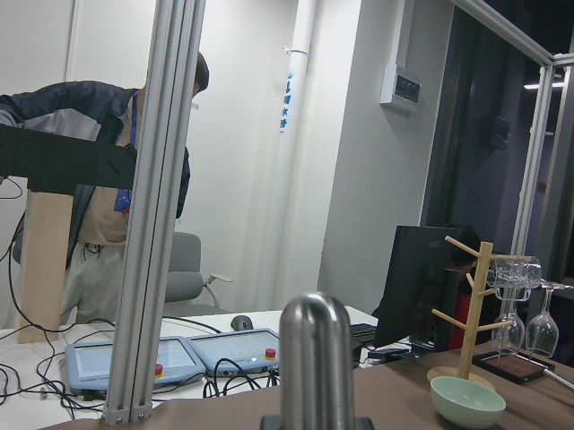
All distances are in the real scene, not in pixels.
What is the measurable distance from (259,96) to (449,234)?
6.469 feet

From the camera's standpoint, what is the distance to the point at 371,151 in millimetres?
2704

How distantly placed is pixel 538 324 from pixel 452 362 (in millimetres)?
261

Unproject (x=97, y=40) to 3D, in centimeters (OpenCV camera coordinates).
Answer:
(-107.6, -100.2, 235.5)

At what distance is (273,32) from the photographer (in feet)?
9.570

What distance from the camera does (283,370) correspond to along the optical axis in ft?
0.432

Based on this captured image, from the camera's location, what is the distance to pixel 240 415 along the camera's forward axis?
699mm

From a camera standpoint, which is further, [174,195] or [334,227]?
[334,227]

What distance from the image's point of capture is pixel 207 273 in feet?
9.476

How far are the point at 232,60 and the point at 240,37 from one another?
0.552 feet

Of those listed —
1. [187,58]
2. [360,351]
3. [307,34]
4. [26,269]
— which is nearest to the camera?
[187,58]

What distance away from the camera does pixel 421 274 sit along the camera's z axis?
3.867ft

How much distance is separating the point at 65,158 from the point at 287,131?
1810mm

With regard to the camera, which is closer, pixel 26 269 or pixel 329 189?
pixel 26 269

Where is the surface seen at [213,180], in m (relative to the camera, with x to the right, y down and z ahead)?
(-0.498, -0.250, 2.826)

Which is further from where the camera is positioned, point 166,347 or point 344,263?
point 344,263

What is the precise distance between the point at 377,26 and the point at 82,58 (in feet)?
5.745

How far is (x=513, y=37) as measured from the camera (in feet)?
3.811

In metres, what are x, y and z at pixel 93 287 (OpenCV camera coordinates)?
(-0.716, 0.258, 1.542)

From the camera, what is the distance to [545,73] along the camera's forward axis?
4.252 feet

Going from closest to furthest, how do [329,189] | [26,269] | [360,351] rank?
[26,269] < [360,351] < [329,189]

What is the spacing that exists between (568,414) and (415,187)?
2.267 metres

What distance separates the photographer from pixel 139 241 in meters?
0.606
